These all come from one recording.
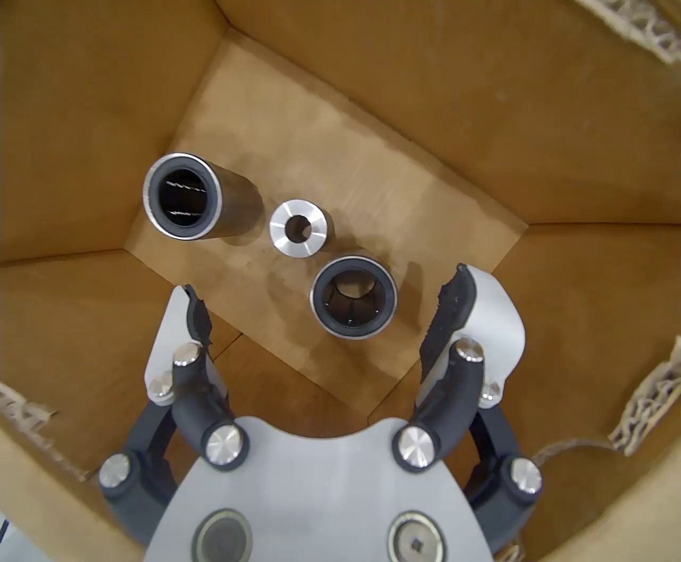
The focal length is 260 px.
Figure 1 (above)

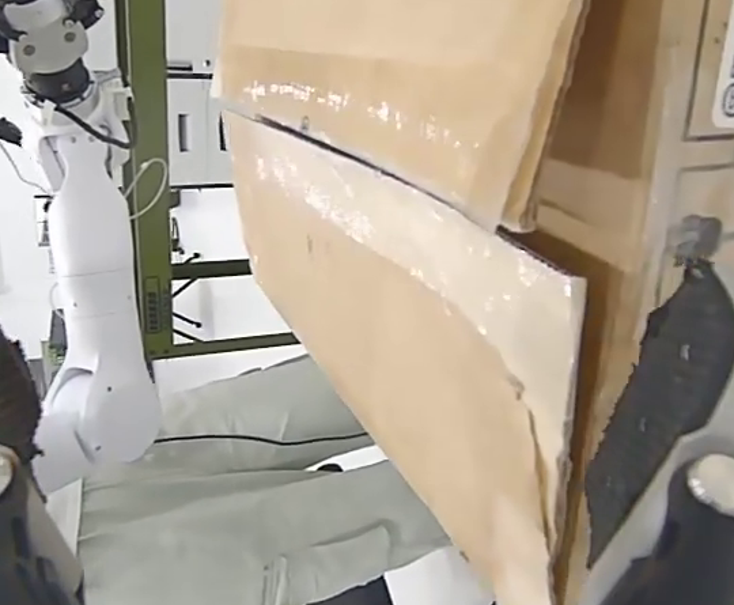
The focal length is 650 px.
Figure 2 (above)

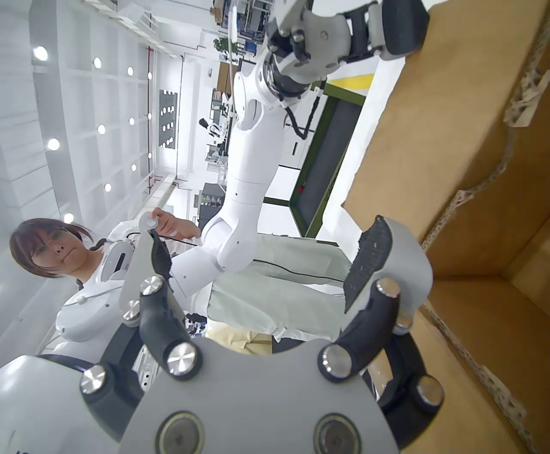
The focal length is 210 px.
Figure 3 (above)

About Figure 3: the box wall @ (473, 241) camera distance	16 centimeters.
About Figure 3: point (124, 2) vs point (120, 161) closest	Point (124, 2).
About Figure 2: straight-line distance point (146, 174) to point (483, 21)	91 centimeters.
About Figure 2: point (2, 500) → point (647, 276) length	12 centimeters.
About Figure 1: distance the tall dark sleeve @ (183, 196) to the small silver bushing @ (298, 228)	8 centimeters.
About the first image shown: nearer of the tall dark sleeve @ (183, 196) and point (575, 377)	Point (575, 377).
